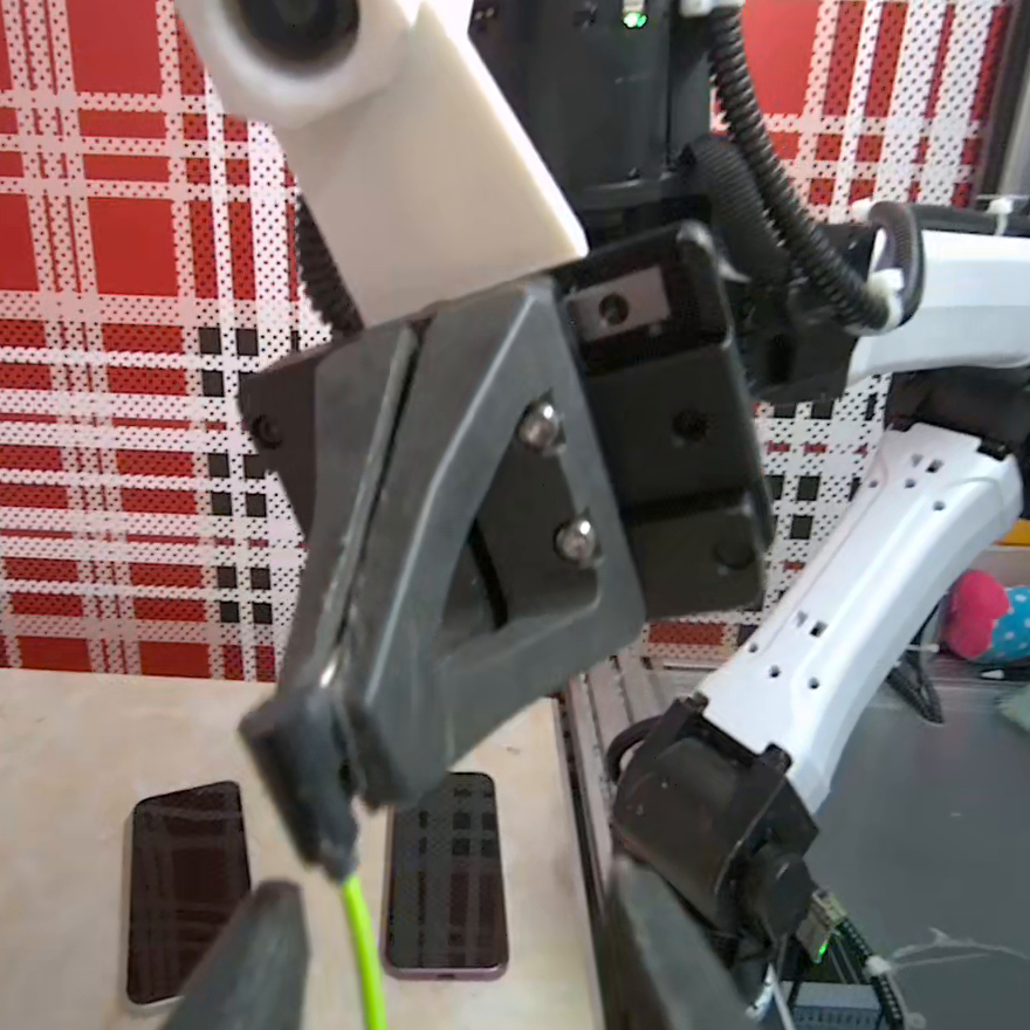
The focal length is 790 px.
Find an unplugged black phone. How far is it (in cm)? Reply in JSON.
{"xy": [448, 884], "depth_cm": 48.7}
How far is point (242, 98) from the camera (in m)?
0.131
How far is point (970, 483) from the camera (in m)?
0.397
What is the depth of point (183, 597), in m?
0.729
